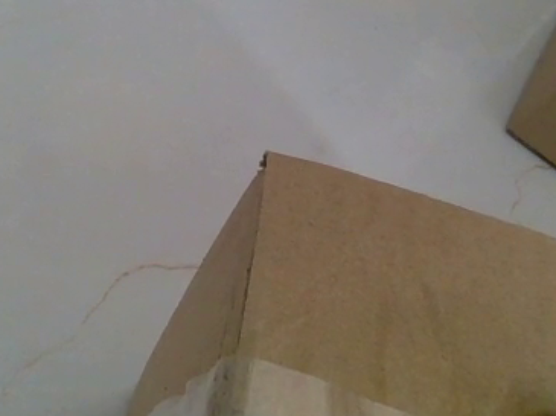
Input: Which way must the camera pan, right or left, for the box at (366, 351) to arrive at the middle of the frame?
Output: right
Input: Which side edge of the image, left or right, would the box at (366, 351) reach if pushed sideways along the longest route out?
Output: left
